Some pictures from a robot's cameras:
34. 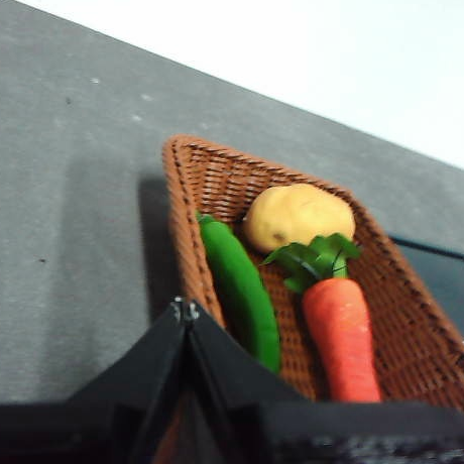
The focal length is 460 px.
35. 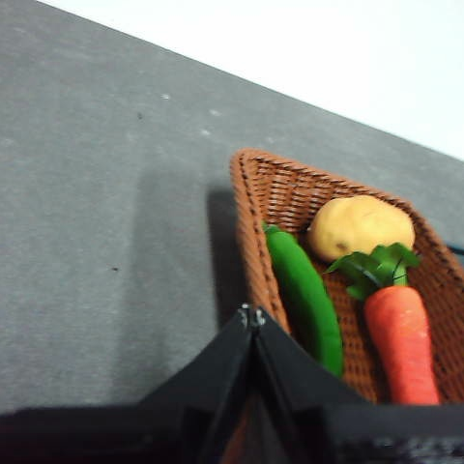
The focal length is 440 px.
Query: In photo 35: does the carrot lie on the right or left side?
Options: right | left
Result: right
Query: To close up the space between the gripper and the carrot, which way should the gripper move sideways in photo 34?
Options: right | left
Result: right
